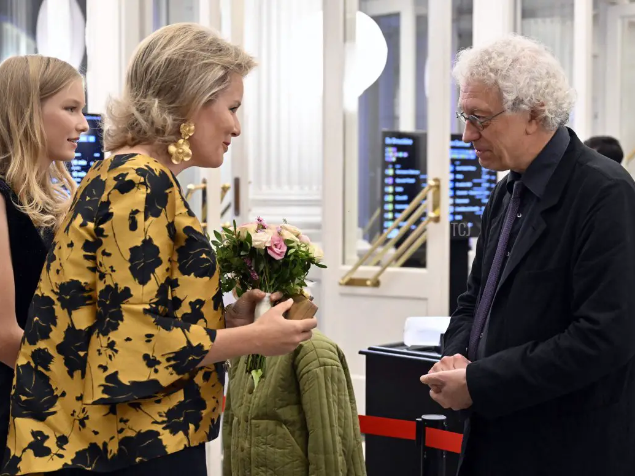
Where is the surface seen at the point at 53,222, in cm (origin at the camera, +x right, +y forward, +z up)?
(-63, 212, 4)

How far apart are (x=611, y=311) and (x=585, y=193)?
0.26 m

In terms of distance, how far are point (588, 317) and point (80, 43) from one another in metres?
4.65

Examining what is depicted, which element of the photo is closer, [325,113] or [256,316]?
[256,316]

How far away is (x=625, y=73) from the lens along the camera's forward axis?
7048 millimetres

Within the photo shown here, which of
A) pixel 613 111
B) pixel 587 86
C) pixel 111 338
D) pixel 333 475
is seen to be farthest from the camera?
pixel 613 111

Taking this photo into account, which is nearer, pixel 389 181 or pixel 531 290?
pixel 531 290

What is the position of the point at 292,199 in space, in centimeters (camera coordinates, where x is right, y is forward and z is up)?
(-20, 738, 32)

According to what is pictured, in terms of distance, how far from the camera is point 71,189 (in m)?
2.33

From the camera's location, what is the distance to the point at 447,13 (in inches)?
225

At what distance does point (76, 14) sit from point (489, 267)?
4390mm

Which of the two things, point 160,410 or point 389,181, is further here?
point 389,181

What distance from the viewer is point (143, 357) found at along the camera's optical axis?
1.63m

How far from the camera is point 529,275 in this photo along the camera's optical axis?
1.91 metres

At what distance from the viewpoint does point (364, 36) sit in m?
6.14

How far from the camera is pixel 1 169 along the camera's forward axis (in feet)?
7.01

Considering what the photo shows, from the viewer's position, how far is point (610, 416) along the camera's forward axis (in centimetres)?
187

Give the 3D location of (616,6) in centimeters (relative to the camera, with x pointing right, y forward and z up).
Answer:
(237, 709, 183)

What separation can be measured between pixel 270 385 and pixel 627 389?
121cm

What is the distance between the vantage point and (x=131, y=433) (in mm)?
1653

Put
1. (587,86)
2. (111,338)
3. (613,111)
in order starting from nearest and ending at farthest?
(111,338) < (587,86) < (613,111)

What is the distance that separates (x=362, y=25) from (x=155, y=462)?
489cm

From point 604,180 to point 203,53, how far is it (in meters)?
0.86
